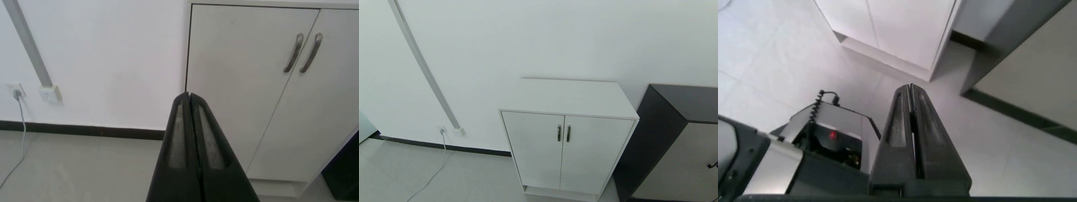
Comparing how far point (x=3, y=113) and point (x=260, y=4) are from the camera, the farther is point (x=3, y=113).
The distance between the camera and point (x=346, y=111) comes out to fifty-seven centimetres.
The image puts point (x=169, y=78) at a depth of eighty-five centimetres.
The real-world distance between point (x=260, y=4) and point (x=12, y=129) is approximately one hundred twenty centimetres.
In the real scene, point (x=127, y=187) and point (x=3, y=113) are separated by sixty-seven centimetres, point to point.
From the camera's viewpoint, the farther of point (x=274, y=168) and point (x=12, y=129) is point (x=12, y=129).
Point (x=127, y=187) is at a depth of ninety centimetres.
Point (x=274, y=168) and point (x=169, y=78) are forty-nine centimetres apart.
